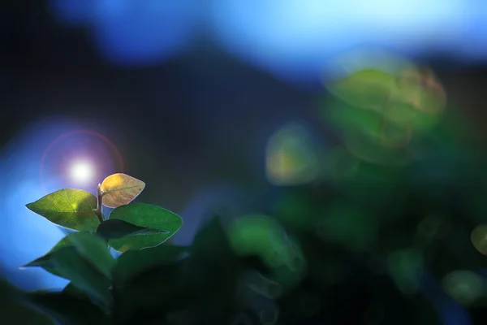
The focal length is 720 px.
* **closer: the plant stem or the green leaf seen at <84, 249>:** the green leaf
* **the small leaf seen at <148, 222> distance from lens:** 0.330 m
* **depth reading for the point at <234, 270>:** 0.295 m
* **the yellow leaf seen at <120, 189> distance from lens:** 0.353 m
* **camera range to the point at <337, 107>:** 0.322 m
* **measured depth of the point at <252, 269>:** 0.303 m
